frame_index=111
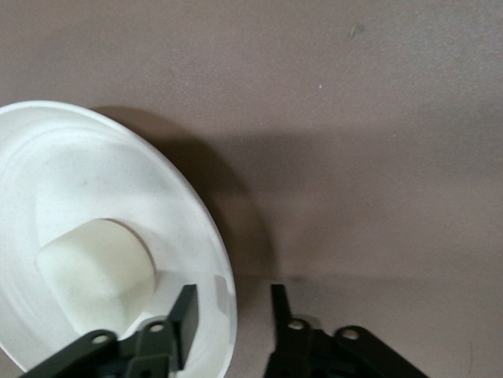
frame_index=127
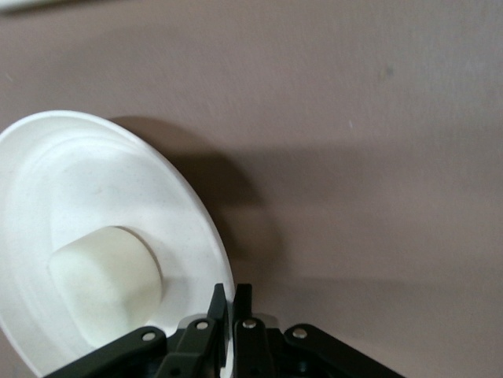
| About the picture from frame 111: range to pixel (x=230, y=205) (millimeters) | 162 |
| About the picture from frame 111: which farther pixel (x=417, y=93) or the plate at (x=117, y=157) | plate at (x=117, y=157) |
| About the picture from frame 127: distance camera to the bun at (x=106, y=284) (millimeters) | 157 |
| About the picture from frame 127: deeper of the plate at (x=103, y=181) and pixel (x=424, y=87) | plate at (x=103, y=181) |
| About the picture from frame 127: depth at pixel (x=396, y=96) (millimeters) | 135 |
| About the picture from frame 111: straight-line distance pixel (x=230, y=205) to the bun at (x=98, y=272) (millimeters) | 76 |
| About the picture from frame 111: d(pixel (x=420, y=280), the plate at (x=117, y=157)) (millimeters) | 166 |
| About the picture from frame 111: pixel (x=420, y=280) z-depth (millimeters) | 144 |
